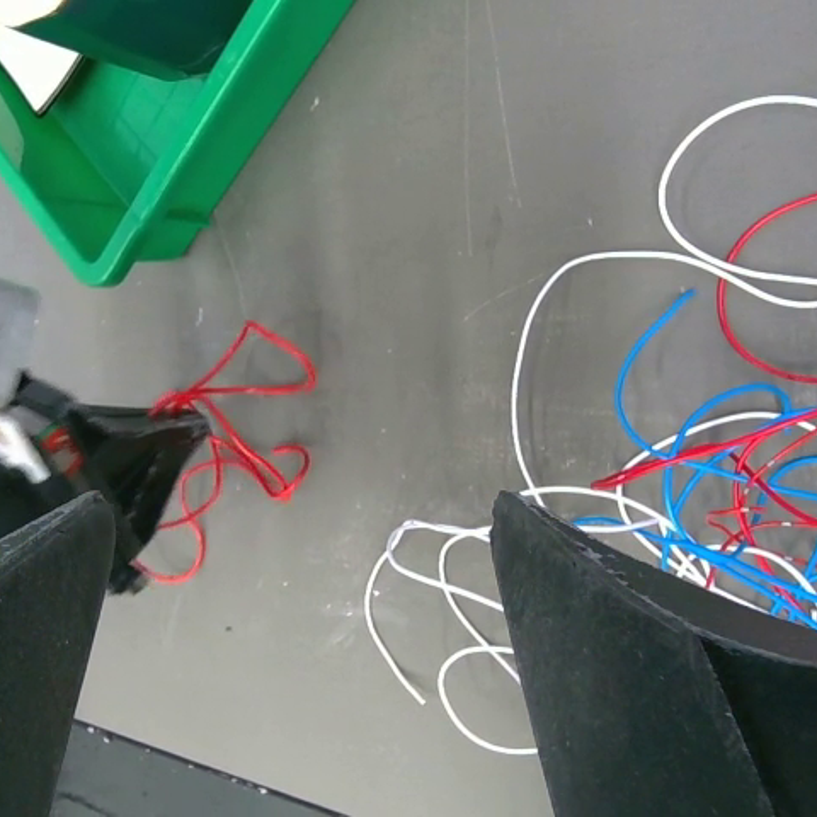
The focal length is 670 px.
Horizontally, the green tray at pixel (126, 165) is offset from the gripper to the left.
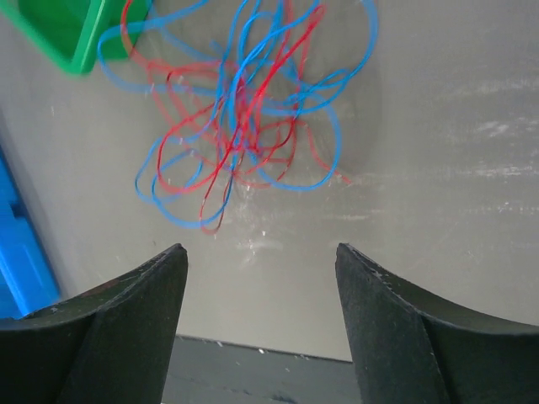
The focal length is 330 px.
Horizontally, the green tray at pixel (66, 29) is offset from the gripper to the left.
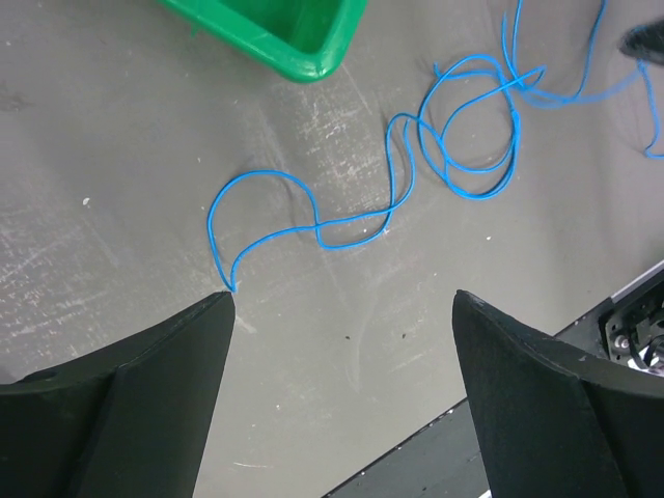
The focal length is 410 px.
Horizontally, the green tray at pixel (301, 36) is offset from the gripper to the left.
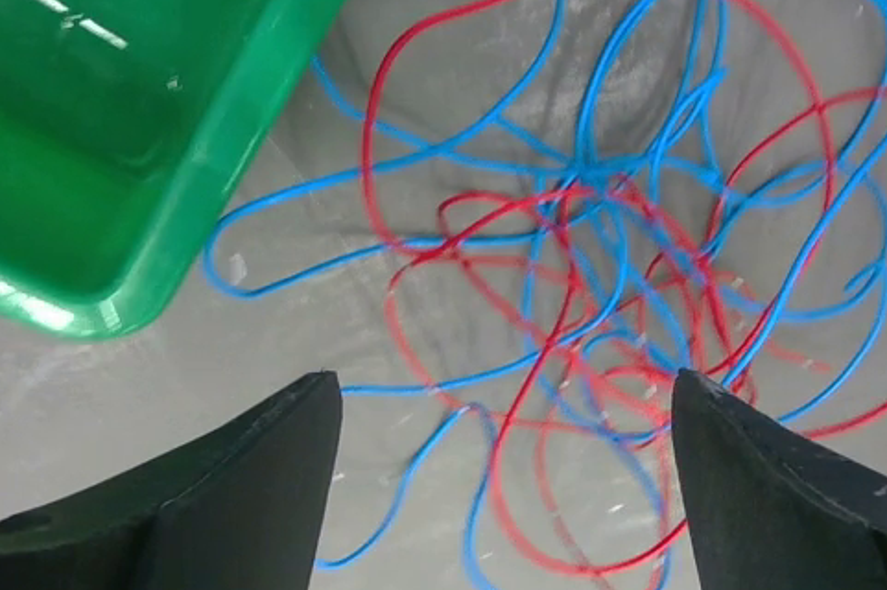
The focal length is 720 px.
Horizontally, the green tray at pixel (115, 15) is offset from the gripper to the left.
